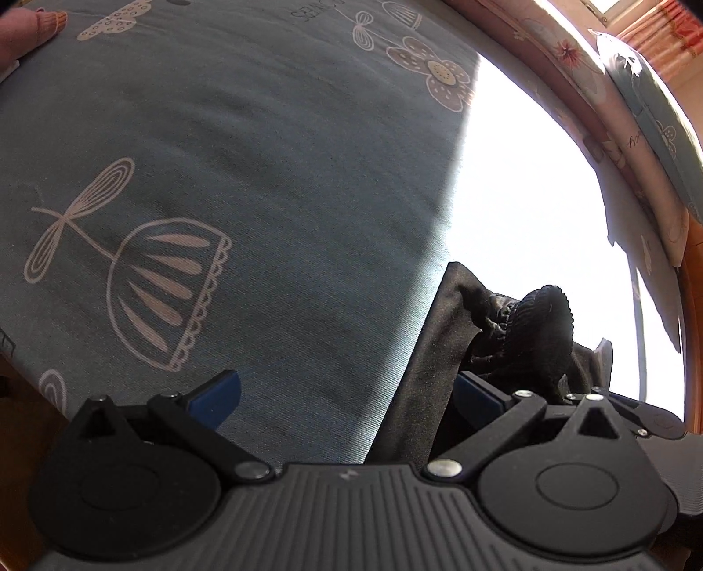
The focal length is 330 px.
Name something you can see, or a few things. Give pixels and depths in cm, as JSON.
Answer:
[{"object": "bedsheet", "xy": [263, 175], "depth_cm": 22.7}, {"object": "dark garment", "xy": [422, 373], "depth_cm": 22.5}]

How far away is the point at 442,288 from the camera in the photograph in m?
0.25

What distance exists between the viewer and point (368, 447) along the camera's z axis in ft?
0.68

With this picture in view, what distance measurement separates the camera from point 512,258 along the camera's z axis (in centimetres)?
30.2

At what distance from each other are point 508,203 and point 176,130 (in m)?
0.34

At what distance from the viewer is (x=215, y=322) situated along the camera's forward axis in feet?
0.63

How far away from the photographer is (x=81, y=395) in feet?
0.47

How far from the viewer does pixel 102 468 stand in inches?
1.87

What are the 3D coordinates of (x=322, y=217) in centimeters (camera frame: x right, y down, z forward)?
(-1.8, -5.8, 23.6)

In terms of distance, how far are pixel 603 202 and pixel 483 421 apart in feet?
2.22

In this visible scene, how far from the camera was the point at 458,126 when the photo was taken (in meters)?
0.34

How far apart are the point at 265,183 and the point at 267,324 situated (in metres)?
0.10

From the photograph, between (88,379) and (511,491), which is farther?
(88,379)

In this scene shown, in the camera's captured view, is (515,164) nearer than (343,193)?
No

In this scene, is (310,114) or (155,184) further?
(310,114)

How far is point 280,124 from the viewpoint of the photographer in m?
0.24

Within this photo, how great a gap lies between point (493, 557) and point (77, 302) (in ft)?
0.76

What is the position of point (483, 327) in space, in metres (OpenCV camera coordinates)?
(0.112, 0.026, 0.252)
